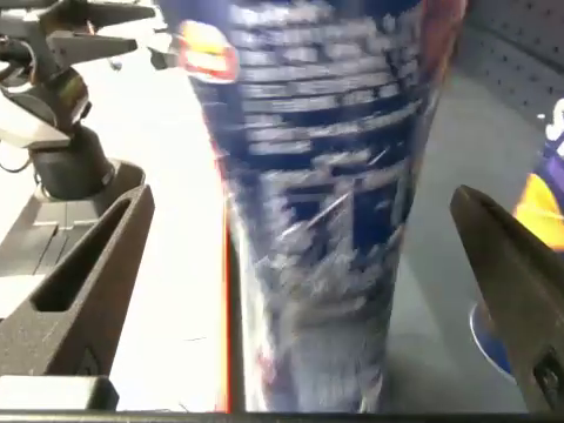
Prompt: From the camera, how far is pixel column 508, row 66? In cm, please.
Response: 39.3 cm

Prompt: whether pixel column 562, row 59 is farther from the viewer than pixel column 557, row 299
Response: Yes

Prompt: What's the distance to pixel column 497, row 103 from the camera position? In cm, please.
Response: 38.6 cm

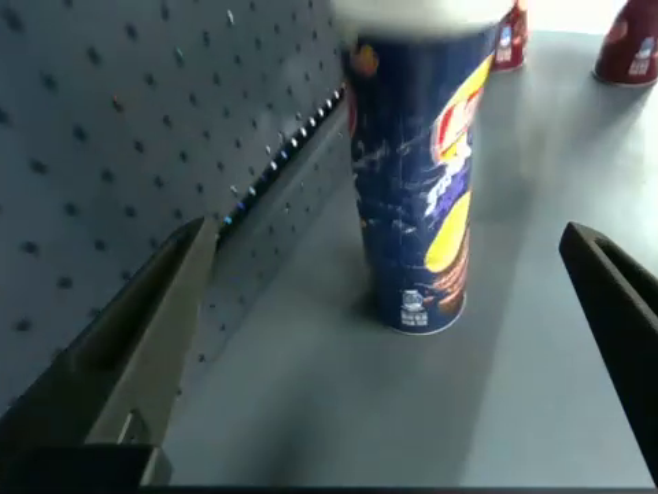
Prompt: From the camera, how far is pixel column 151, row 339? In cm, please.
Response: 8.6 cm

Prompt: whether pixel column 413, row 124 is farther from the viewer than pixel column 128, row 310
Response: Yes

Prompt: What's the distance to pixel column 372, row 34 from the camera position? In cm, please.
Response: 15.9 cm

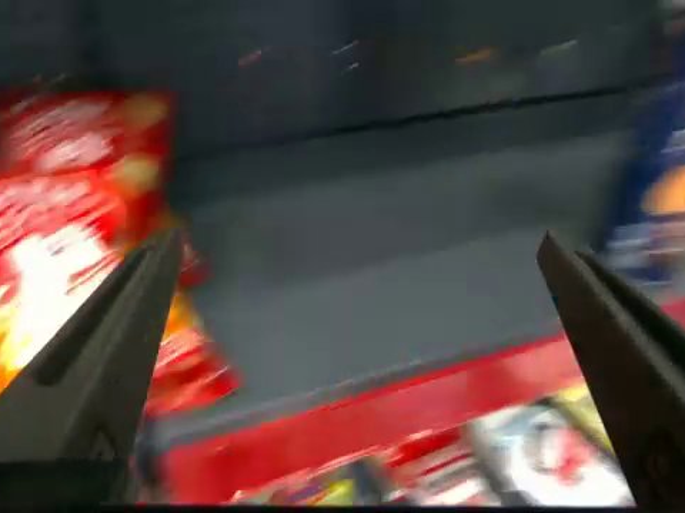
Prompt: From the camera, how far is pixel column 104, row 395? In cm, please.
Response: 7.8 cm

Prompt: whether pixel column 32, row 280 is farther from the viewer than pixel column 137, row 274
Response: Yes

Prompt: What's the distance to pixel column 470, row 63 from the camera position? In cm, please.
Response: 55.0 cm

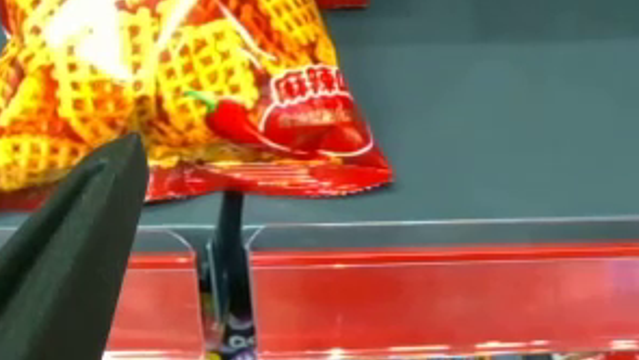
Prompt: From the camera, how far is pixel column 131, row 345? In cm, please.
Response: 20.4 cm

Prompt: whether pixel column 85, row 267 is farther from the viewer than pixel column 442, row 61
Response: No

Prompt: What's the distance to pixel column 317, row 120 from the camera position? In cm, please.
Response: 19.9 cm

